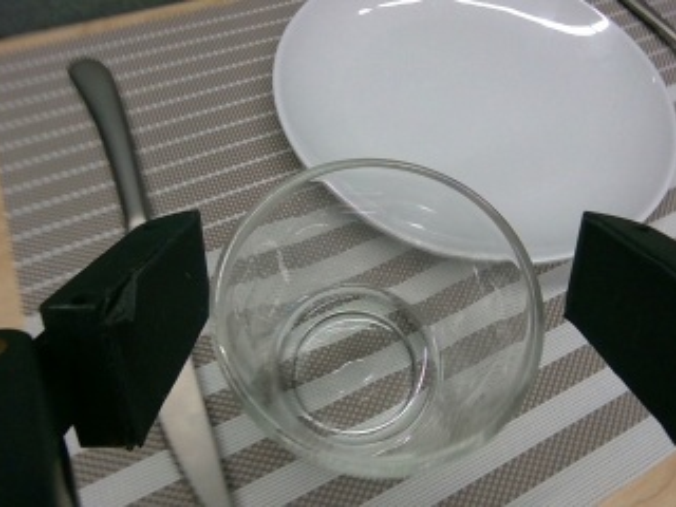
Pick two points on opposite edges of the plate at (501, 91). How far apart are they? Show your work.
True size ≈ 19.0 cm
Opposite edges: (286, 130), (674, 130)
Apparent size = 674 - 286 = 388 px
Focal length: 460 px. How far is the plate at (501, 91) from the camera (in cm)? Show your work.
Distance = focal length * true size / apparent size = 460 * 19.0 / 388 = 22.5 cm
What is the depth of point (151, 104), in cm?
22.4
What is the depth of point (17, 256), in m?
0.185
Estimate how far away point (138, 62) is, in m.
0.235
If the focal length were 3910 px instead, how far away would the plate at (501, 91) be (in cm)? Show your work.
Distance = focal length * true size / apparent size = 3910 * 19.0 / 388 = 191.5 cm
